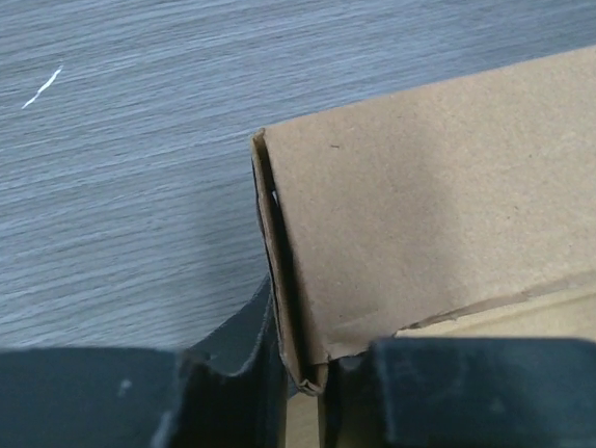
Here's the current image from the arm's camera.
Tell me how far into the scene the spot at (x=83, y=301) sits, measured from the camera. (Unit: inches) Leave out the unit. 6.6
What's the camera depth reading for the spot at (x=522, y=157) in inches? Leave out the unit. 3.1
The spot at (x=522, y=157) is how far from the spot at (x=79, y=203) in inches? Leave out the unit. 6.6
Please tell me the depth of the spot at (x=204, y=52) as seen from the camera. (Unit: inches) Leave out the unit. 7.4
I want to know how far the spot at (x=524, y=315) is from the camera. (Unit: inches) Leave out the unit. 2.8
